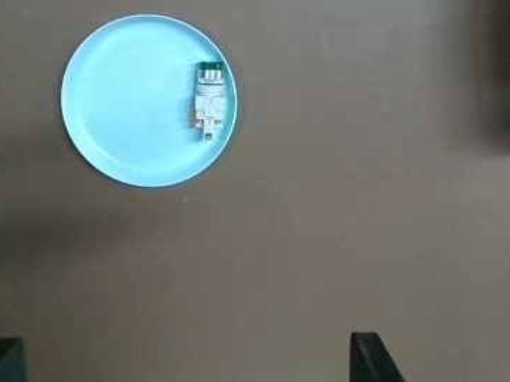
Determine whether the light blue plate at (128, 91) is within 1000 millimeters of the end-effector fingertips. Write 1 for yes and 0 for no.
1
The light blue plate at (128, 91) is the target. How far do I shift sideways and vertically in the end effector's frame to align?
95 millimeters to the left and 77 millimeters up
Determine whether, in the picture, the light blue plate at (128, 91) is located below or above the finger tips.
above
